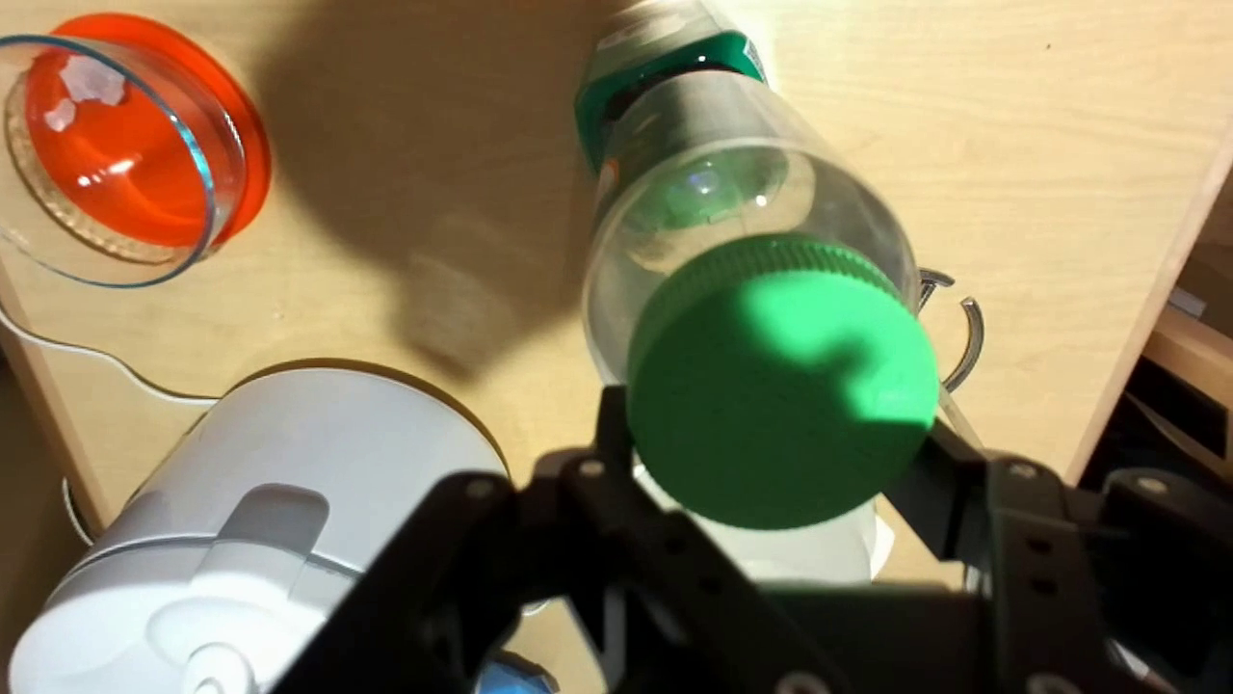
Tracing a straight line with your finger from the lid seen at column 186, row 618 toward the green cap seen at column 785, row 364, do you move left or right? right
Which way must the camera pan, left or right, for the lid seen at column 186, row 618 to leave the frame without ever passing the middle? right
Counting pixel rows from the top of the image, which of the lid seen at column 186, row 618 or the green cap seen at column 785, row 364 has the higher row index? the lid
